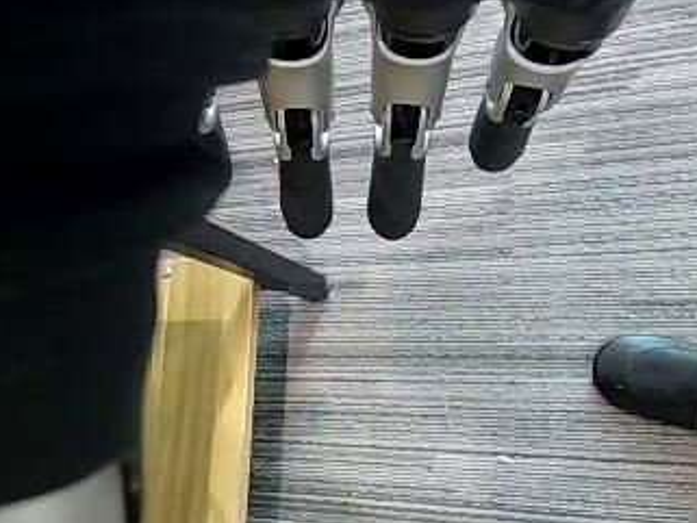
Q1. Estimate the distance between the camera and the carpet @ (550, 469).
A: 29.6 centimeters
B: 52.8 centimeters
A1. B

Q2. So how far away from us is the spot at pixel (491, 517) in this picture?
A: 101.4 centimeters
B: 28.7 centimeters
C: 53.9 centimeters
A2. C

Q3. Say whether the spot at pixel (444, 430) sits closer to the lens than the spot at pixel (322, 53) does.
A: No
B: Yes
A3. A

Q4. I want to know how far the spot at pixel (682, 387) is from the camera.
A: 107.2 centimeters
B: 72.2 centimeters
C: 48.6 centimeters
D: 32.8 centimeters
A4. C

Q5. Depth to the spot at pixel (459, 396), please.
A: 11.8 centimeters
B: 123.9 centimeters
C: 25.9 centimeters
D: 56.6 centimeters
A5. D

Q6. From where the camera stands, is the spot at pixel (287, 463) or the spot at pixel (320, 3) closer?
A: the spot at pixel (320, 3)
B: the spot at pixel (287, 463)
A6. A

Q7. Measure the straight-line distance from the carpet @ (550, 469) to the spot at pixel (491, 517).
A: 6.3 centimeters
B: 10.1 centimeters
A7. A

